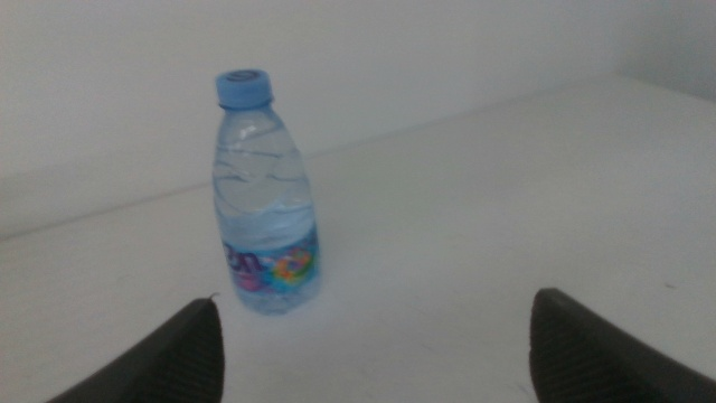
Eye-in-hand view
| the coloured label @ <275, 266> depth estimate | 33 cm |
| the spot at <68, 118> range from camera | 44 cm |
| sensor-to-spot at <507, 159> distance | 54 cm |
